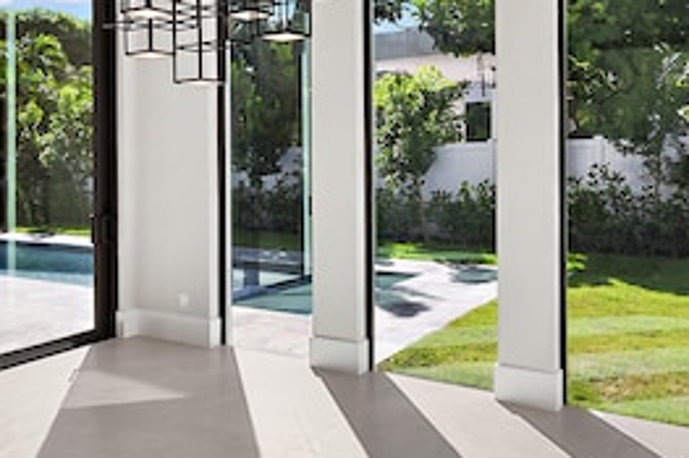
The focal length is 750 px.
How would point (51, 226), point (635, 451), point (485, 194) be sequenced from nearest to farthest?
point (635, 451) → point (485, 194) → point (51, 226)

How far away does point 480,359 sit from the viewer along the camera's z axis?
13.5 feet

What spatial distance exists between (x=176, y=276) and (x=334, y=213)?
4.74ft

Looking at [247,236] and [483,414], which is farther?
[247,236]

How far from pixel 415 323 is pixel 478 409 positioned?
2.53 feet

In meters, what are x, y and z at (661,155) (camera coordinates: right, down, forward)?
(1.48, -0.35, 3.49)

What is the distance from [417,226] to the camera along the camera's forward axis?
4305 mm

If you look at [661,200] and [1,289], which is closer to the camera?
[661,200]

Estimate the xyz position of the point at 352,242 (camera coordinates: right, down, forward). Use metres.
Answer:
(0.05, 0.06, 4.39)

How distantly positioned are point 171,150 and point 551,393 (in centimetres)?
294

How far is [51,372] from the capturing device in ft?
14.9

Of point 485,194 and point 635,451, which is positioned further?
point 485,194

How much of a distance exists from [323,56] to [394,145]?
2.20ft

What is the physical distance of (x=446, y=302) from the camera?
431cm

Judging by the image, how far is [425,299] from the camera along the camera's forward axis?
14.4ft

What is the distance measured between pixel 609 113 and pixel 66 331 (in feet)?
12.1

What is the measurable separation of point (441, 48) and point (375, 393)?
6.22 ft

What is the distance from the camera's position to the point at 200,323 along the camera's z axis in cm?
516

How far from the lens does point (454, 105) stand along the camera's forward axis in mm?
4074

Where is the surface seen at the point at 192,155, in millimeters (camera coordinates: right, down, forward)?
(-1020, -513, 5078)

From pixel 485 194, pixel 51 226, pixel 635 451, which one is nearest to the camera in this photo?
pixel 635 451

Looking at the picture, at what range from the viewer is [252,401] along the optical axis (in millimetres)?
3962

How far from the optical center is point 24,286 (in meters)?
4.85
